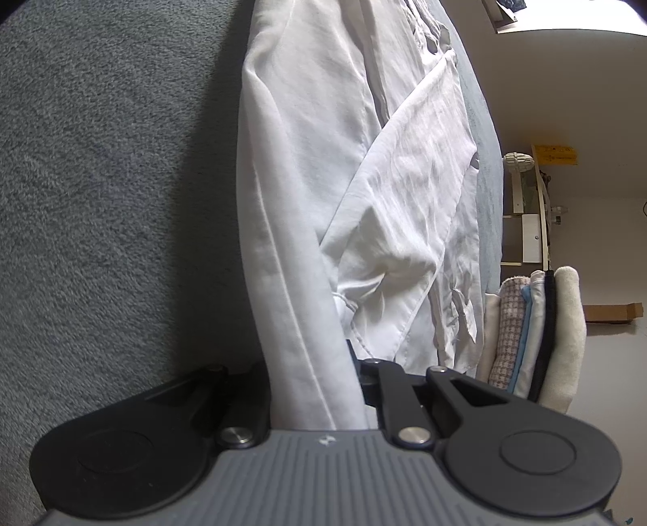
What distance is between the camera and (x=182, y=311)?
0.103 metres

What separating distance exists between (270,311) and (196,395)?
0.034 metres

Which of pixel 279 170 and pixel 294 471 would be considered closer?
pixel 294 471

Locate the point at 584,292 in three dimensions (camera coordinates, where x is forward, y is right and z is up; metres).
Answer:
(1.297, 1.542, -0.097)

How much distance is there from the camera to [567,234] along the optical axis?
1459mm

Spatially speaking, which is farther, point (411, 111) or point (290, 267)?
point (411, 111)

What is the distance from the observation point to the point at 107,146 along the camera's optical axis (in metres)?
0.073

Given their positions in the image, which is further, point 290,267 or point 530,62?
point 530,62

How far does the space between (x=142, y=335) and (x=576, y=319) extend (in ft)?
2.024

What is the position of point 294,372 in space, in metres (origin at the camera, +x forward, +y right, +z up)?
(0.086, -0.009, -0.028)

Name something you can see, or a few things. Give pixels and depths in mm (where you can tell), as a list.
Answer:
- desk [530,227]: 1271 mm
- cardboard box [613,312]
- grey blanket [101,202]: 75 mm
- white shirt [364,182]: 171 mm

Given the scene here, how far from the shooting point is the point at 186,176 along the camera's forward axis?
9.9cm

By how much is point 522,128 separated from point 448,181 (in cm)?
163.6

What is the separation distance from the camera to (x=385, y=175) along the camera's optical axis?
195 mm

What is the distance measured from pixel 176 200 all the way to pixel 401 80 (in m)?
0.240

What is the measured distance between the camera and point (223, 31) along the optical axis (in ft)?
0.318

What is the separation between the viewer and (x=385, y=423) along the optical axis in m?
0.065

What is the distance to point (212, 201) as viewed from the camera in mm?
110
